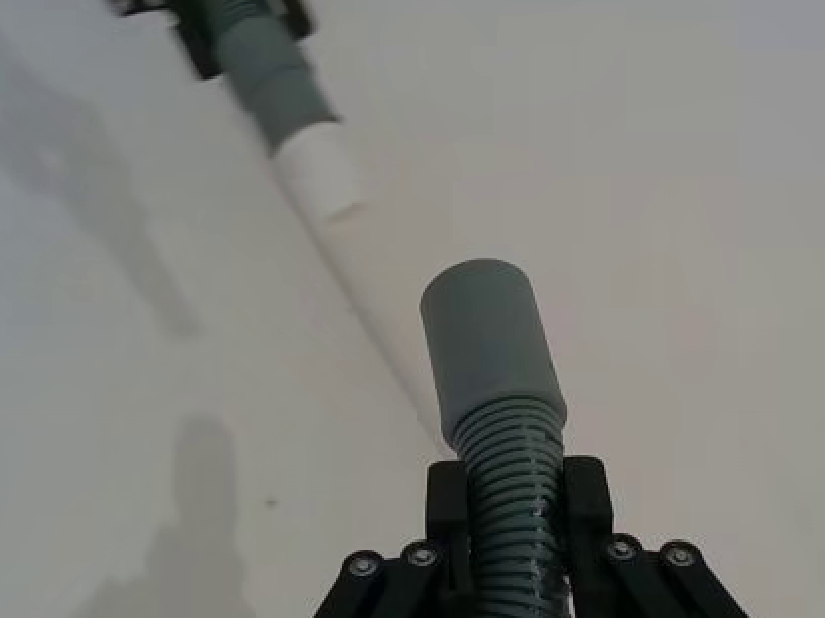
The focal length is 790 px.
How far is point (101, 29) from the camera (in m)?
0.477
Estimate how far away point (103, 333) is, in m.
0.335
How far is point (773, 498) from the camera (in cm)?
43.1
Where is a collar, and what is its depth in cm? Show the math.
Location: (481, 335)
Edge pixels: (431, 365), (544, 333)
Size in the image = sqrt((544 - 431)**2 + (365 - 333)**2) = 117 px
Physical size ~ 2.6 cm
Depth = focal length * physical size / size in the image = 790 * 2.6 / 117 = 17.6 cm
